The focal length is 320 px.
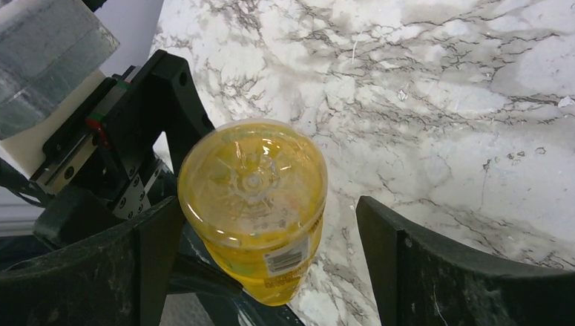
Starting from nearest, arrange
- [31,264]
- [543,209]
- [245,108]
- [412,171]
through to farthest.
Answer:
[31,264]
[543,209]
[412,171]
[245,108]

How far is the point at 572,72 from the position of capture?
0.230 m

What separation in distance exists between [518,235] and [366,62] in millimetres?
211

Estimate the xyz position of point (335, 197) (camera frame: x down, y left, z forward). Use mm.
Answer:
(38, -53, 357)

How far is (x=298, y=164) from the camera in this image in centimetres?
15.0

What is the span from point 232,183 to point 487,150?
22.1 centimetres

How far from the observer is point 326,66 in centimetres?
38.0

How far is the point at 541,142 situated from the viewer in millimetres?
238

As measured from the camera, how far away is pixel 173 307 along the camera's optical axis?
1.850 ft

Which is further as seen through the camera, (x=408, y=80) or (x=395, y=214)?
(x=408, y=80)

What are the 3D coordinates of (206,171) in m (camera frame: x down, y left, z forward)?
(0.004, 0.038, 0.149)

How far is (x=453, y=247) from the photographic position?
0.088m

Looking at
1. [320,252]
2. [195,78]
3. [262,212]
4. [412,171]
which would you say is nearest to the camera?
[262,212]

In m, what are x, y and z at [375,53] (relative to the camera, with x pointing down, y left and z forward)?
(-0.115, -0.092, 0.337)

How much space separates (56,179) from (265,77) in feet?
1.149

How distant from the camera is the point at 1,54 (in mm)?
85

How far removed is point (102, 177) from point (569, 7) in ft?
1.091

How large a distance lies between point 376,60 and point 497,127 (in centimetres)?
13.3

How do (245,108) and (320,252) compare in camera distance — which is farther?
(245,108)

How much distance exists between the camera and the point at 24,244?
74.0cm

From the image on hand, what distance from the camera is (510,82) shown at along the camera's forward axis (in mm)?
254

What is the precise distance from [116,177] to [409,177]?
9.65 inches

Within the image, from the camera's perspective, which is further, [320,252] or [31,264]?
[320,252]
